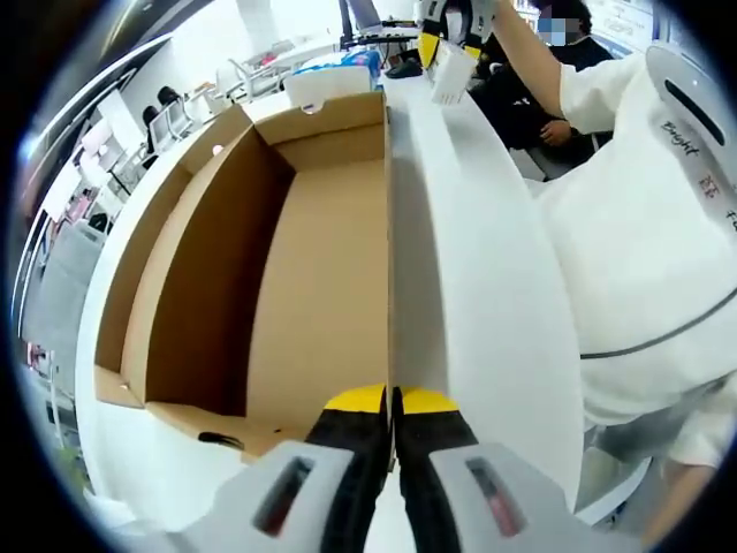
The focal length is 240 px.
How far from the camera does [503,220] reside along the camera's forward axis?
21.5 centimetres

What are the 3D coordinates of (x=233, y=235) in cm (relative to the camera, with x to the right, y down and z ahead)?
(-14.4, -4.1, 19.2)

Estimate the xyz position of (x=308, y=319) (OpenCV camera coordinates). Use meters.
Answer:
(-0.064, 0.033, 0.189)

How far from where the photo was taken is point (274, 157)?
0.812ft

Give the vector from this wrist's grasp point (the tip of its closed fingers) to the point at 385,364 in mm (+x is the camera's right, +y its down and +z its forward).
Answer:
(2, 11, 42)

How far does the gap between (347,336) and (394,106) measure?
389 mm

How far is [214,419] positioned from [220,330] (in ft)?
0.268

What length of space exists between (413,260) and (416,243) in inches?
0.70

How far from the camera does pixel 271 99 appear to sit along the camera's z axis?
0.495 meters

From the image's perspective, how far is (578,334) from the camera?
0.529ft

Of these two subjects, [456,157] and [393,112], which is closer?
[456,157]

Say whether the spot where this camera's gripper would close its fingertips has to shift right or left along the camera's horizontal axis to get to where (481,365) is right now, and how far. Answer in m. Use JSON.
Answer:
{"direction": "right", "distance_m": 0.072}

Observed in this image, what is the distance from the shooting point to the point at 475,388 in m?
0.153

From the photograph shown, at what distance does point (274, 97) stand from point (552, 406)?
859 mm

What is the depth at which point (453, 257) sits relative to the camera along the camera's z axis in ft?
0.664

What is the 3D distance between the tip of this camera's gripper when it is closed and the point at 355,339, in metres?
0.058

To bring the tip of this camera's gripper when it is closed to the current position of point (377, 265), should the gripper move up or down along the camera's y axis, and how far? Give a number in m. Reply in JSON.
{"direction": "up", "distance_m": 0.062}

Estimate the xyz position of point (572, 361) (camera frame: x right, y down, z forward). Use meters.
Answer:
(0.154, 0.067, 0.148)

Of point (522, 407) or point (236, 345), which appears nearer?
point (522, 407)

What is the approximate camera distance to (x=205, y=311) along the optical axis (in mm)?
153

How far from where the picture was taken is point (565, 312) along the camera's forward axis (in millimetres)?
167

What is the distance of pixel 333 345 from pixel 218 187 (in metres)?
0.173

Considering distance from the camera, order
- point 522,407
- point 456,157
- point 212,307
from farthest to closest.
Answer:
point 456,157 → point 212,307 → point 522,407

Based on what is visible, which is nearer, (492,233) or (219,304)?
(219,304)

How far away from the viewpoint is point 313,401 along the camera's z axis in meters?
0.158

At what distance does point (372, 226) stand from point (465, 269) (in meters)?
0.094

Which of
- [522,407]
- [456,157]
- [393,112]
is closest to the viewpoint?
[522,407]
